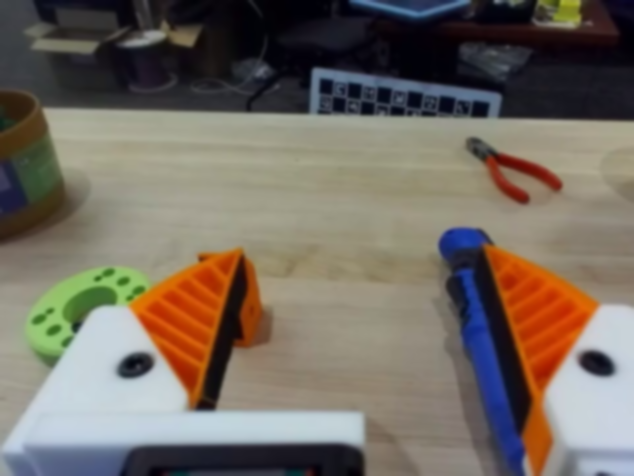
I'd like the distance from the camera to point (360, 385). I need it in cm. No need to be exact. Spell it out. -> thirty-three centimetres
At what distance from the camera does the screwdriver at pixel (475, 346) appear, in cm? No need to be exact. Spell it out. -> thirty-one centimetres
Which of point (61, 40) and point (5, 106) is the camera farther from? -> point (61, 40)
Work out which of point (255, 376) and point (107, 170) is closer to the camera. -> point (255, 376)
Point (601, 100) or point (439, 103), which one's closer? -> point (439, 103)
